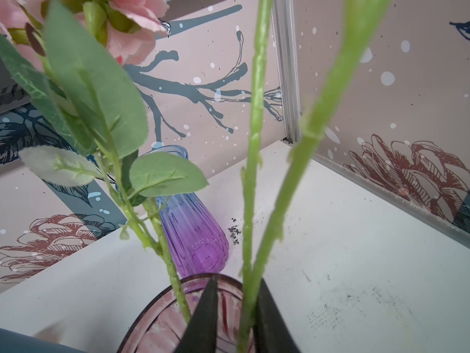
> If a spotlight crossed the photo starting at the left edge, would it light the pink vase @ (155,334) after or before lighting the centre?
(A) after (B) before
(B)
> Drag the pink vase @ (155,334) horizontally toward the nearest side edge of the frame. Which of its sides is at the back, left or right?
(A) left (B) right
(B)
